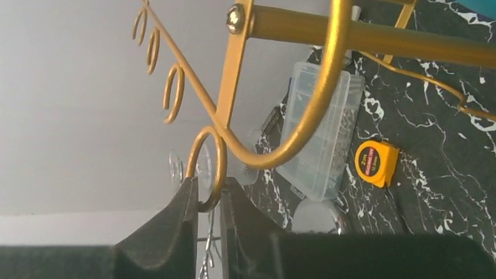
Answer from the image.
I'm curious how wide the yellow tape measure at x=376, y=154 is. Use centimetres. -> 5.5 cm
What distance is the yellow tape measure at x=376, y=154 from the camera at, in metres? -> 0.472 m
